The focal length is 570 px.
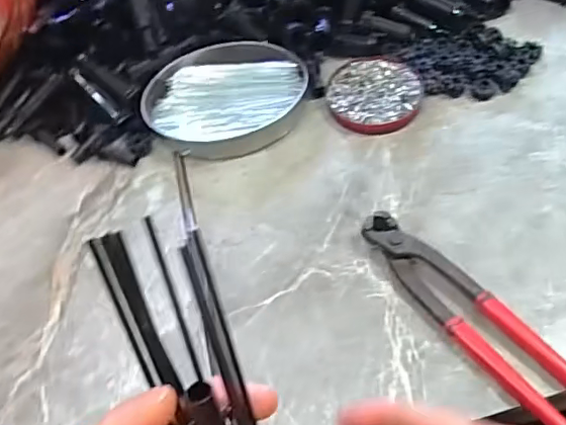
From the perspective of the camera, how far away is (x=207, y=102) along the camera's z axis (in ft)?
1.616

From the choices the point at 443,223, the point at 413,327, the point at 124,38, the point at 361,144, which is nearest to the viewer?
the point at 413,327

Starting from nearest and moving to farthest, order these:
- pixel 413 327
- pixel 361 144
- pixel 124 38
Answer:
pixel 413 327
pixel 361 144
pixel 124 38

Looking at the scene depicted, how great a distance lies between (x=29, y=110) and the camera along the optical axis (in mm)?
504

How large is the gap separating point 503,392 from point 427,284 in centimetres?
8.2

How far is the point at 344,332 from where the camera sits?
0.372 m

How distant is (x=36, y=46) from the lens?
0.520 meters

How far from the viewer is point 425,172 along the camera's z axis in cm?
43.4

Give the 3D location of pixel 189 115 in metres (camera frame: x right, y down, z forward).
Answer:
(-0.079, -0.081, 0.486)

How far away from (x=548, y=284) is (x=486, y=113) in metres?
0.158

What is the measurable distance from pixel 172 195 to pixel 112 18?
0.546 ft

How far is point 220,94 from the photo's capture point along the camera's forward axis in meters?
0.496

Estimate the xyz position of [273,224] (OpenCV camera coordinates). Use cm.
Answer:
(-0.7, 0.9, 42.8)

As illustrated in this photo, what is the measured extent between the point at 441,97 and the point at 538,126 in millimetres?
83

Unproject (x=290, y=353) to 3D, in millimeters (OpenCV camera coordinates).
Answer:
(5, 91, 368)

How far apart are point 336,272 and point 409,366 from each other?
0.083 metres

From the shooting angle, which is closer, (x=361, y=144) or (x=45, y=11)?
(x=361, y=144)

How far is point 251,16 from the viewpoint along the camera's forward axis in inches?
20.17

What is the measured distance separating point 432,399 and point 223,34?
353 mm

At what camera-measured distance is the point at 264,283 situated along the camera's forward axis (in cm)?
39.6

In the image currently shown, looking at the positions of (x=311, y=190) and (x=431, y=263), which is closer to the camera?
(x=431, y=263)

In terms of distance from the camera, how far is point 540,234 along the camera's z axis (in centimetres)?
39.0

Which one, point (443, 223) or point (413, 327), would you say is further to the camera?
point (443, 223)
